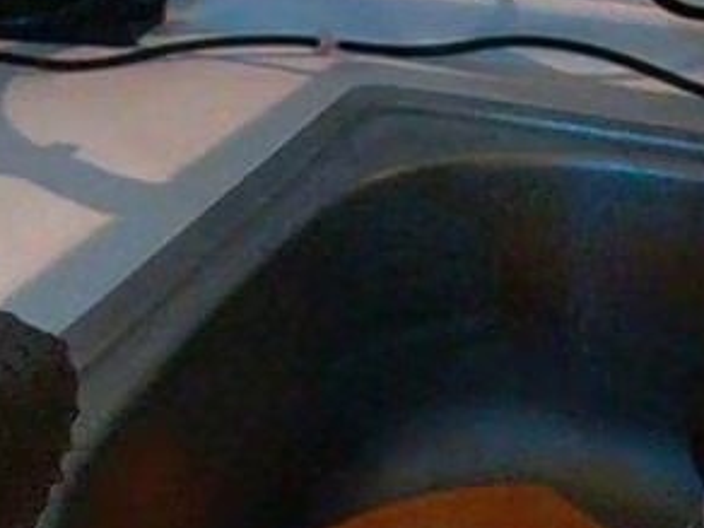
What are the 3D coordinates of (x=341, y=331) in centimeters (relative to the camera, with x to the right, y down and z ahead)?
(-0.5, 3.0, 42.5)

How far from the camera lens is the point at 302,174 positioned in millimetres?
424

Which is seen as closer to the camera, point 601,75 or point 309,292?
point 309,292

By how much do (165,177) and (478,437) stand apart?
0.202 meters

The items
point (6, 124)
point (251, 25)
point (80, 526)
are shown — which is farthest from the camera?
point (251, 25)

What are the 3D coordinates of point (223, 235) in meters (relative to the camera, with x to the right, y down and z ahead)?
(-0.051, -0.011, 0.377)

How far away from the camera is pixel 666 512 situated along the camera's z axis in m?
0.461

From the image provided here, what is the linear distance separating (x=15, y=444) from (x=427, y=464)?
0.408 m

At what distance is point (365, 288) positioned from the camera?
432mm

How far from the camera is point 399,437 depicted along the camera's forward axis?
0.472 m

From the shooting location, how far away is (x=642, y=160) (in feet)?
1.443

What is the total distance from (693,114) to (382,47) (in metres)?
0.171

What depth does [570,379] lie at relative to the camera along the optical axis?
482mm

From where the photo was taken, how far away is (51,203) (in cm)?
40.2

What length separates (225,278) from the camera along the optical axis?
0.354m

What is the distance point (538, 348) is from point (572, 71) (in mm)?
149

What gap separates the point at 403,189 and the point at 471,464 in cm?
14.5

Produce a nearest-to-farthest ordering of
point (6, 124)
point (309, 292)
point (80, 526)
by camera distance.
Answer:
point (80, 526) < point (309, 292) < point (6, 124)

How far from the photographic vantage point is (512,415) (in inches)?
19.20

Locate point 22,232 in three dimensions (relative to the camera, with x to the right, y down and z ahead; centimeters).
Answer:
(-13.2, -1.2, 38.0)

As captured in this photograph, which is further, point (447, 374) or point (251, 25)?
point (251, 25)

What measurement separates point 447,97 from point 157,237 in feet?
0.598
